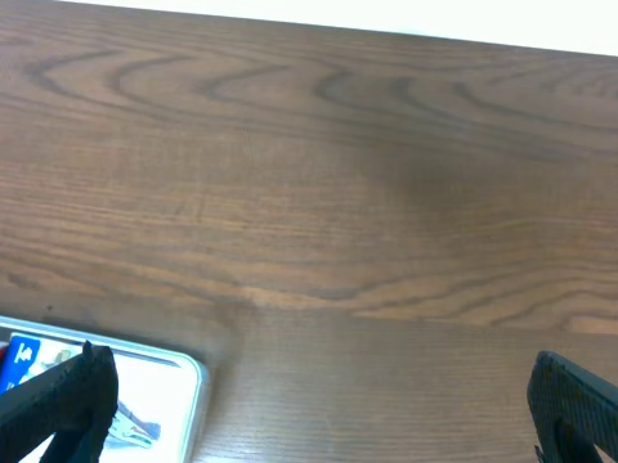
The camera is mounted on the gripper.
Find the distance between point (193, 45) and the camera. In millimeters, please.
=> 505 millimeters.
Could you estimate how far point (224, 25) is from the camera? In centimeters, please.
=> 51 centimeters.
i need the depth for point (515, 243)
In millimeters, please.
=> 445 millimeters.
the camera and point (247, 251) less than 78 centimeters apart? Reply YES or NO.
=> YES.
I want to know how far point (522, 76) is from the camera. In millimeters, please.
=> 501 millimeters.
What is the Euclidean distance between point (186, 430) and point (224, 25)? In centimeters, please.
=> 45 centimeters.
